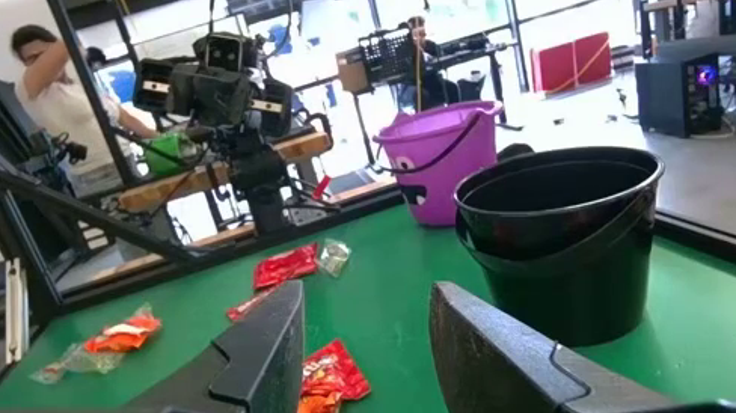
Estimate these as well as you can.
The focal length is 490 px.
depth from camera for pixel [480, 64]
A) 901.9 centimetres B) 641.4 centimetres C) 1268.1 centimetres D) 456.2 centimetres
D
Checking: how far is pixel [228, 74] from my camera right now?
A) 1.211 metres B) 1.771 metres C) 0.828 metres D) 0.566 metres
D
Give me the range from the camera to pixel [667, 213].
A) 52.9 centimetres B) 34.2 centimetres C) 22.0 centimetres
A
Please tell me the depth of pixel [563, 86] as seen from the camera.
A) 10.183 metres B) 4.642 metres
B
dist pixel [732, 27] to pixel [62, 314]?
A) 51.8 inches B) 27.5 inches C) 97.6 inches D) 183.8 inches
D
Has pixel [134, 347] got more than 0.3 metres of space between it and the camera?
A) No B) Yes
B
